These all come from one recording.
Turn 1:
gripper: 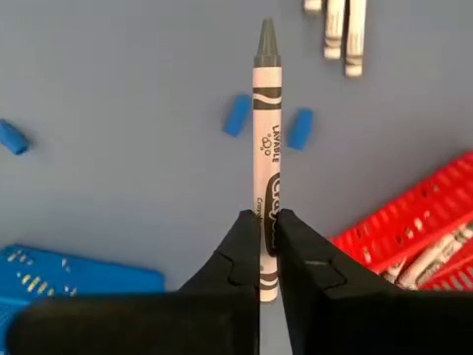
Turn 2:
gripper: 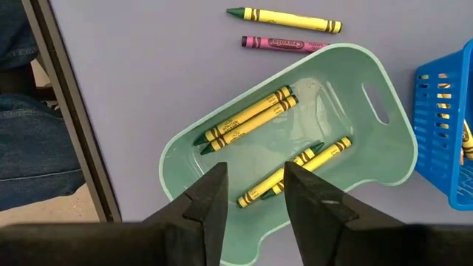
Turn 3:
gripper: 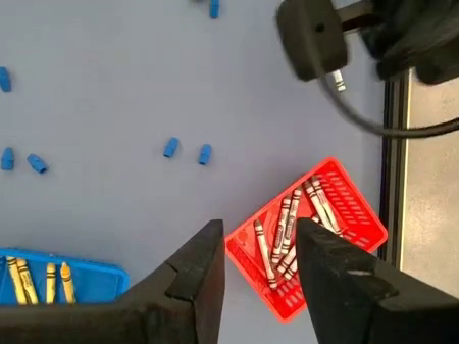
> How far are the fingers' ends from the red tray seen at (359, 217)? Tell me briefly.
0.307 metres.
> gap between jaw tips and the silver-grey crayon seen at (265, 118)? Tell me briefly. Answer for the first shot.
The fingertips are 0.039 metres from the silver-grey crayon seen at (265, 118).
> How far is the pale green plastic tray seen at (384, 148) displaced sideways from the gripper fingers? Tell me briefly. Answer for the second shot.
Maybe 0.098 metres to the right.
